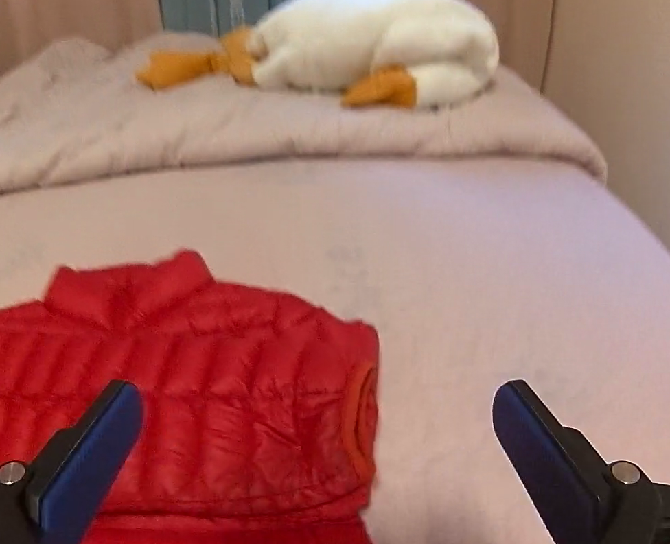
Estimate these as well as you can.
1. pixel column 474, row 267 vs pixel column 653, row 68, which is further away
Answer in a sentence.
Comparing pixel column 474, row 267 with pixel column 653, row 68, the object at greater depth is pixel column 653, row 68.
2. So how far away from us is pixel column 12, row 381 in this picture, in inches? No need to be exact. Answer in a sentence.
The z-distance from the camera to pixel column 12, row 381 is 10 inches.
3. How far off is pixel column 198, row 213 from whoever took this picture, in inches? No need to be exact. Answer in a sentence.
From the lens, pixel column 198, row 213 is about 22 inches away.
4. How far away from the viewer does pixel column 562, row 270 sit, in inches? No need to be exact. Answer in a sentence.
By my estimate, pixel column 562, row 270 is 18 inches from the camera.
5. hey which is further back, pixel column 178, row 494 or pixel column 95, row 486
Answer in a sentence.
Between pixel column 178, row 494 and pixel column 95, row 486, the more distant from the lens is pixel column 178, row 494.
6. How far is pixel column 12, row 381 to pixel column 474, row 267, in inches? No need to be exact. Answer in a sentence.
The direct distance between pixel column 12, row 381 and pixel column 474, row 267 works out to 19 inches.
